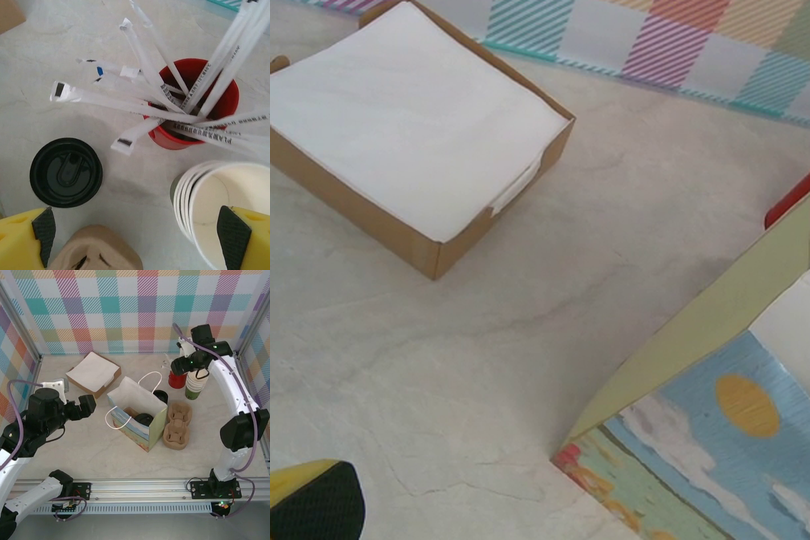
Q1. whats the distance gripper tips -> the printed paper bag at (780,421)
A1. ~13 centimeters

